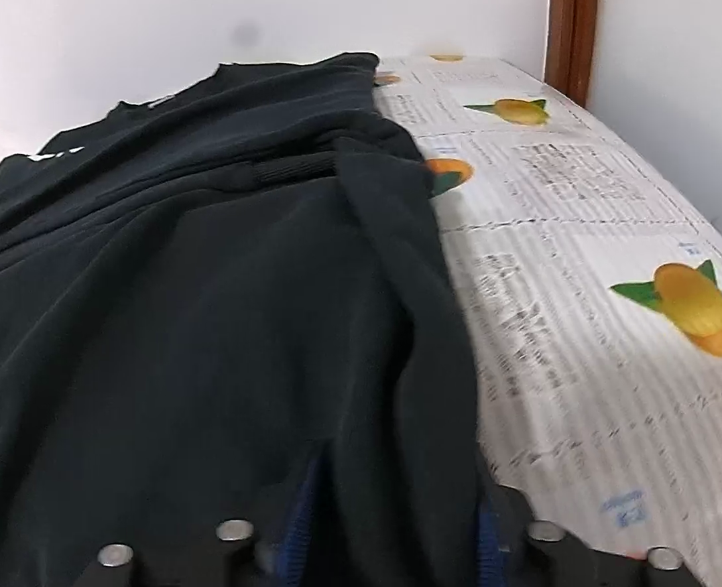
Looking through the camera, the point at [382, 461] is about 0.106 metres away.
Between the point at [278, 110] and the point at [97, 220], the one closer to the camera is the point at [97, 220].
The Euclidean distance from the point at [505, 456] to the point at [492, 350] measures 0.044 metres.
The z-distance from the camera to the point at [505, 456] is 0.121 metres.
Of the point at [492, 350] and the point at [708, 149], the shallower in depth is the point at [492, 350].
The estimated depth of the point at [136, 375] from the camera is 0.144 metres.
